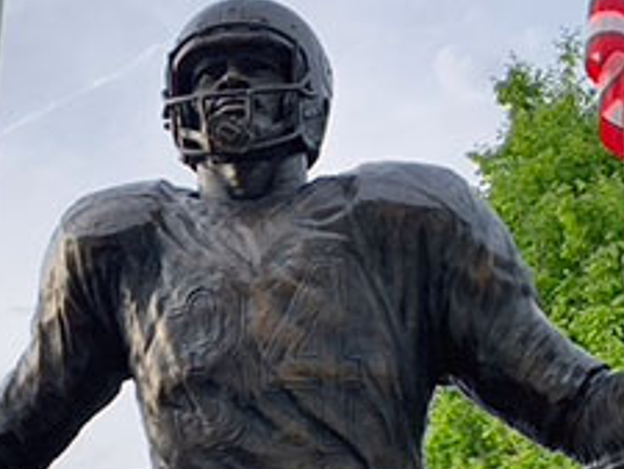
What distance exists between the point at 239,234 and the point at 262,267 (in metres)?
0.11

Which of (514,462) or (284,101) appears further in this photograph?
(514,462)

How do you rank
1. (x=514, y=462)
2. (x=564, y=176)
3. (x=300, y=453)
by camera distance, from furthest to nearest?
(x=564, y=176), (x=514, y=462), (x=300, y=453)

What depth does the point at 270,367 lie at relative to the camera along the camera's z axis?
2694mm

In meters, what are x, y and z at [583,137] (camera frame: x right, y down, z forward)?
(2.91, -1.04, 17.25)

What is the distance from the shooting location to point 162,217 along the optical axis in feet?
9.74

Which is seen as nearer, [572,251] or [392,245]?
[392,245]

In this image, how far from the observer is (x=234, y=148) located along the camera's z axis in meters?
2.93

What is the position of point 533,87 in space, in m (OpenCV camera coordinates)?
(2.58, -1.72, 18.74)

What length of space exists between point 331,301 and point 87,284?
52cm

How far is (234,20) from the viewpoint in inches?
116

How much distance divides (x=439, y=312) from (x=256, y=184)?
43 cm

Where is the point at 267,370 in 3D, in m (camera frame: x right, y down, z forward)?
(-0.08, 0.24, 2.69)

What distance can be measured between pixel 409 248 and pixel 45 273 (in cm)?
74

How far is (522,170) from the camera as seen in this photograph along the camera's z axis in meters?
17.1

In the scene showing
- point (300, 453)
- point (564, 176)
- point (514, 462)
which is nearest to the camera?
point (300, 453)

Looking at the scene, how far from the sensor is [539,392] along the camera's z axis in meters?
2.73

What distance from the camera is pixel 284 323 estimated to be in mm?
2730

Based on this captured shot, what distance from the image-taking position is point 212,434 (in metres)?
2.69

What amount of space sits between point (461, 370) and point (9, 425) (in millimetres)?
886

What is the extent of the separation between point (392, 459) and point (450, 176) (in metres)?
0.56

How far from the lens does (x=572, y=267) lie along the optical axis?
15.8 m
